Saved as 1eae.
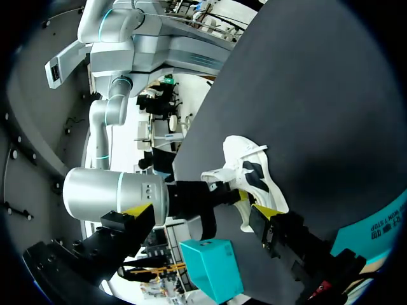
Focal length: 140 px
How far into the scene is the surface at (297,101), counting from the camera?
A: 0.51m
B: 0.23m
B
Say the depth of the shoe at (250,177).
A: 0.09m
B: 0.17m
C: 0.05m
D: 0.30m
D
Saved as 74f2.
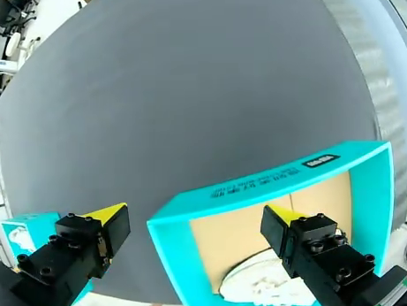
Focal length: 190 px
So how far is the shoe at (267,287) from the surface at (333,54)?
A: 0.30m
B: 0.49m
B
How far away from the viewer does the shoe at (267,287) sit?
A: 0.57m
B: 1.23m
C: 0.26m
C
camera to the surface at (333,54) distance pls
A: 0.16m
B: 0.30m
B
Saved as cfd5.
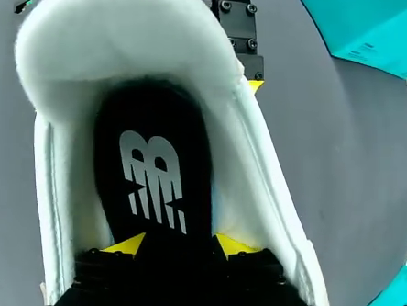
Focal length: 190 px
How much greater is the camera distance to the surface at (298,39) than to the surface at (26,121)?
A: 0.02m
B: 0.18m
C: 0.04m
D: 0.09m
C
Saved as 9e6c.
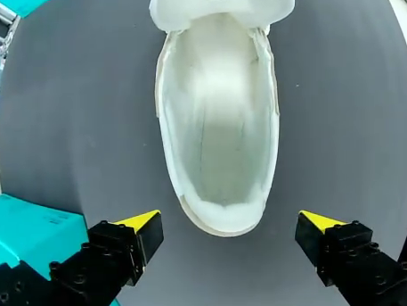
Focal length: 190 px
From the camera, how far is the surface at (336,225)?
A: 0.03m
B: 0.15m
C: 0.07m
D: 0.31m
C
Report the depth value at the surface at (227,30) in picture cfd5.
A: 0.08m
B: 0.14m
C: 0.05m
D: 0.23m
A
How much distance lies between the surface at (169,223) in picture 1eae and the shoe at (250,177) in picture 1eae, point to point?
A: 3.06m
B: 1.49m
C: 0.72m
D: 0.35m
A
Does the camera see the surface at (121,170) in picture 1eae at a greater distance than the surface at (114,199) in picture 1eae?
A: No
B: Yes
B
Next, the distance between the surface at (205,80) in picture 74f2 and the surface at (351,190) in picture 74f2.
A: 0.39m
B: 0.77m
A
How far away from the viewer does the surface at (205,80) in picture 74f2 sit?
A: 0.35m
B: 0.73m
A
